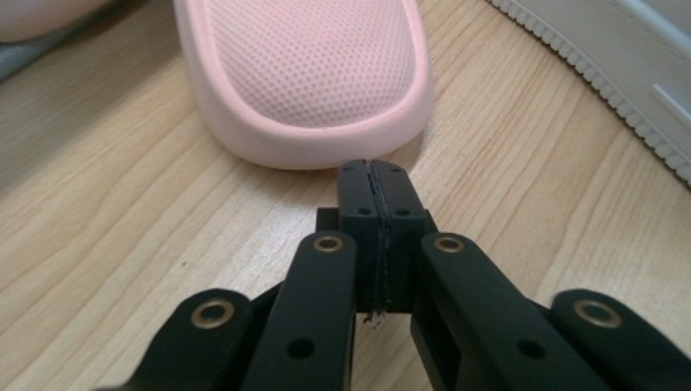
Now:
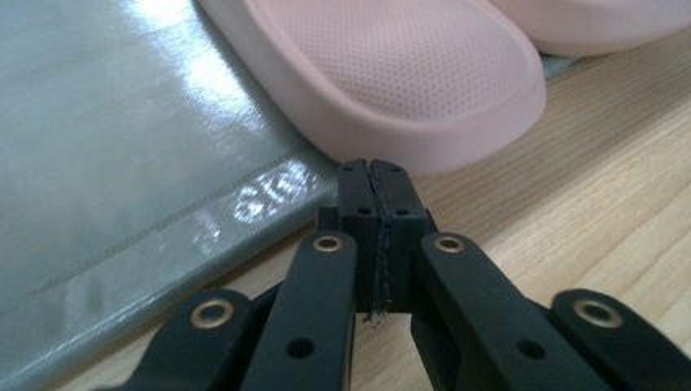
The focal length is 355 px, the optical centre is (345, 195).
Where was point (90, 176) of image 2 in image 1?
out of view
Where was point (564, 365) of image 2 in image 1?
on the gripper
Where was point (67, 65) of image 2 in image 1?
out of view
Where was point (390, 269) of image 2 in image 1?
moved
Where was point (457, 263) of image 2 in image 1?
on the gripper
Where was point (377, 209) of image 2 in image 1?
on the gripper
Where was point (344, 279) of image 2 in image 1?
on the gripper
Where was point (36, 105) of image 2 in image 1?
out of view
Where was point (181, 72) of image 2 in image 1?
out of view
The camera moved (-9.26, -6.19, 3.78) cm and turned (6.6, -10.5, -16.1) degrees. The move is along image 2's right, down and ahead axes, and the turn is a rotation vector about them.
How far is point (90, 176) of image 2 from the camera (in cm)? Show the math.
In image 1: out of view, so can't triangulate
Depth: about 13.4 cm
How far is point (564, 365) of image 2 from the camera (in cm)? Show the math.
In image 1: it moves with the camera, so can't triangulate
Depth: about 4.4 cm
